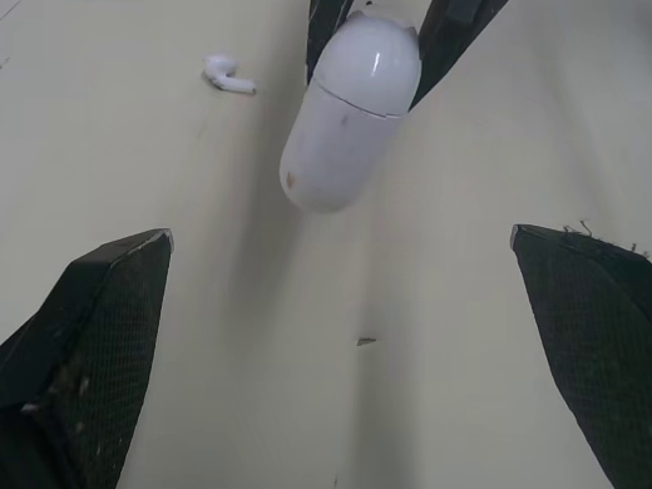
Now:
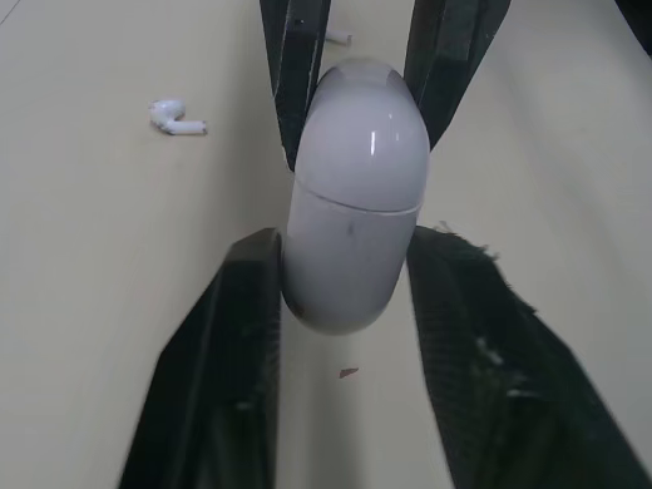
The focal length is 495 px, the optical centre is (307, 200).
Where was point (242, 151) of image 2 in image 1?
[288, 116]
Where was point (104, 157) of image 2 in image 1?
[153, 100]
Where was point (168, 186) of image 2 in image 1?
[212, 137]
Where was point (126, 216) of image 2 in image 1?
[167, 159]
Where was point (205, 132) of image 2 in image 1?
[254, 92]
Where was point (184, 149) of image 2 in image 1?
[232, 106]
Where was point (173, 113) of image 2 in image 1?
[226, 69]
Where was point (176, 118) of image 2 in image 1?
[228, 74]
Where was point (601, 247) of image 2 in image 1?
hidden
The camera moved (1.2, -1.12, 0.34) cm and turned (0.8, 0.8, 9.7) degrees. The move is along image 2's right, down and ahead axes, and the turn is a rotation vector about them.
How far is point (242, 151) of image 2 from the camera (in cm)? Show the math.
Match in image 1: (288, 116)
Lens distortion: small
Corrected for the turn = (288, 116) rotated by (-0.8, -0.8, -9.7) degrees = (268, 128)
Shift in x = 268 - 242 = 26 px
Pixels from centre = 268 - 307 = -39 px
Depth = (focal length * move right - pixels from centre * move ahead) / shift = (495 * 1.2 - (-39) * 0.34) / 26 = (594 - (-13.26)) / 26 = 607.26 / 26 = 23.4 cm
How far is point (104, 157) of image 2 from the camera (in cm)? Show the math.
Match in image 1: (153, 100)
Lens distortion: small
Corrected for the turn = (153, 100) rotated by (-0.8, -0.8, -9.7) degrees = (132, 135)
Shift in x = 132 - 104 = 28 px
Pixels from centre = 132 - 307 = -175 px
Depth = (focal length * move right - pixels from centre * move ahead) / shift = (495 * 1.2 - (-175) * 0.34) / 28 = (594 - (-59.5)) / 28 = 653.5 / 28 = 23.3 cm
